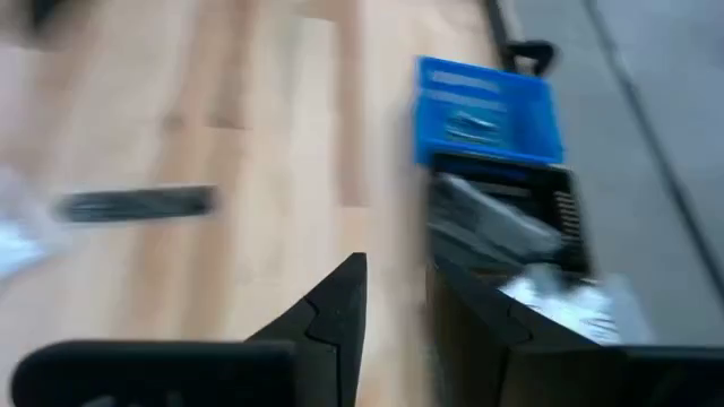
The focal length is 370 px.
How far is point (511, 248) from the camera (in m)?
0.361
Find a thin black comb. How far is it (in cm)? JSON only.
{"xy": [137, 204], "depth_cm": 32.8}
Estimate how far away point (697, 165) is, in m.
1.777
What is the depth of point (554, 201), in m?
0.376
